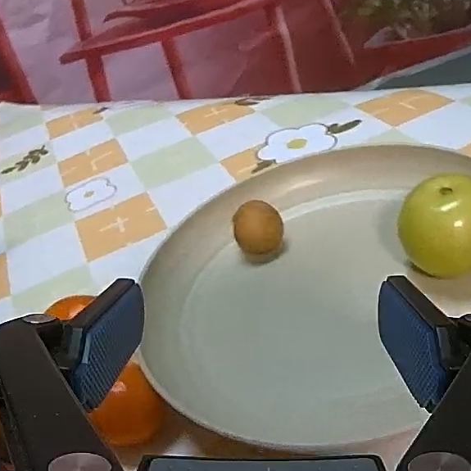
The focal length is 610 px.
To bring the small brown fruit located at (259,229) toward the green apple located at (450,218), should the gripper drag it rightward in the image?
yes

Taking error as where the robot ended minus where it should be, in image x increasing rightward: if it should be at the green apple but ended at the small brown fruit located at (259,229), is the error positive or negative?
negative

